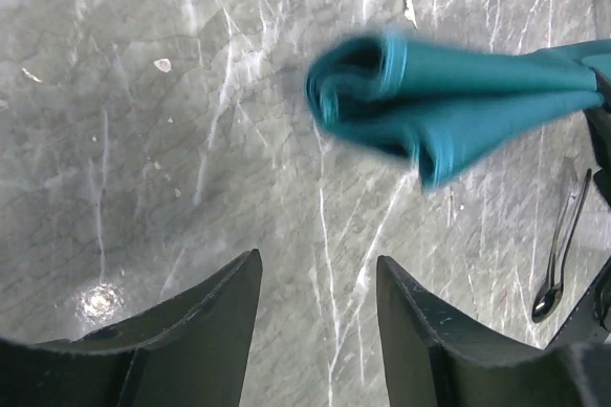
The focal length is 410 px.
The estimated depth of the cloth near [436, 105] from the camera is 17.0 centimetres.
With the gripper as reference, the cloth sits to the right.
